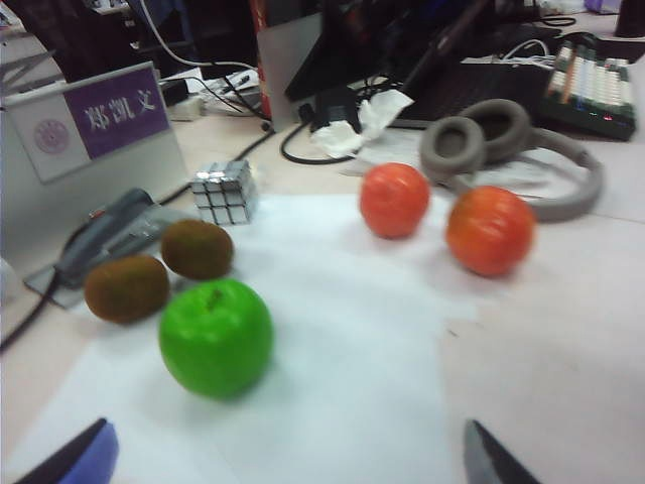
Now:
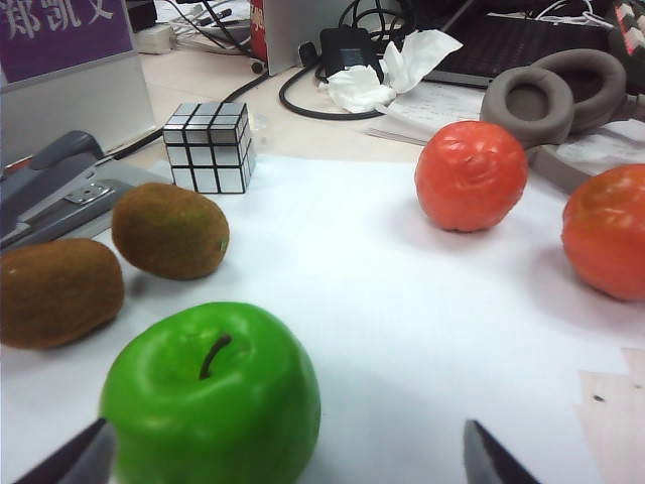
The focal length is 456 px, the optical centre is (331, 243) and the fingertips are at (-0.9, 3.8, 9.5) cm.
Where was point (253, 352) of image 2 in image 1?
[233, 299]
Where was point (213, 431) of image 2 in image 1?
[212, 334]
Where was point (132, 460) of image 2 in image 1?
[175, 352]
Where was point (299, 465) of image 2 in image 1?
[261, 362]
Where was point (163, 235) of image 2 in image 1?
[192, 252]
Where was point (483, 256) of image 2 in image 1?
[402, 253]
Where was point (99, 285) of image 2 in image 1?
[155, 282]
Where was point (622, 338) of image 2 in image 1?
[480, 299]
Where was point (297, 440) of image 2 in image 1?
[258, 343]
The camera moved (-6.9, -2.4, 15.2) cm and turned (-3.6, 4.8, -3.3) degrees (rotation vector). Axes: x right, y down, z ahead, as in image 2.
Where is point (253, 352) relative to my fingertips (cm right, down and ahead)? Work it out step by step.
In image 1: (233, 299)
Lens distortion: small
Corrected for the turn = (233, 299) rotated by (3.6, -4.8, 3.3) degrees = (191, 264)
Disparity in y = 264 - 352 = -88 px
Pixels from centre = 264 - 243 = 21 px
Depth = (focal length × move down - pixels from centre × move ahead) / disparity = (456 × (-2.4) - 21 × 15.2) / (-88) = (-1094.4 - 319.2) / (-88) = -1413.6 / (-88) = 16.1 cm
Right of the camera = (x - centre x) × depth / focal length = (253 - 331) × 16.1 / 456 = -2.8 cm
Down from the camera = (y - centre y) × depth / focal length = (352 - 243) × 16.1 / 456 = 3.8 cm
Offset = (right, down, depth) - fingertips = (-2.8, 3.8, 16.1) - (-0.9, 3.8, 9.5) = (-1.9, 0.0, 6.6) cm
Is that point where the fingertips would close? no
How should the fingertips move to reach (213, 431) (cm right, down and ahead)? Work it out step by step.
In image 1: (212, 334)
Lens distortion: small
Corrected for the turn = (212, 334) rotated by (3.6, -4.8, 3.3) degrees = (167, 298)
Disparity in y = 298 - 431 = -133 px
Pixels from centre = 298 - 243 = 55 px
Depth = (focal length × move down - pixels from centre × move ahead) / disparity = (456 × (-2.4) - 55 × 15.2) / (-133) = (-1094.4 - 836) / (-133) = -1930.4 / (-133) = 14.5 cm
Right of the camera = (x - centre x) × depth / focal length = (213 - 331) × 14.5 / 456 = -3.8 cm
Down from the camera = (y - centre y) × depth / focal length = (431 - 243) × 14.5 / 456 = 6.0 cm
Offset = (right, down, depth) - fingertips = (-3.8, 6.0, 14.5) - (-0.9, 3.8, 9.5) = (-2.9, 2.2, 5.0) cm
Is that point where the fingertips would close? no
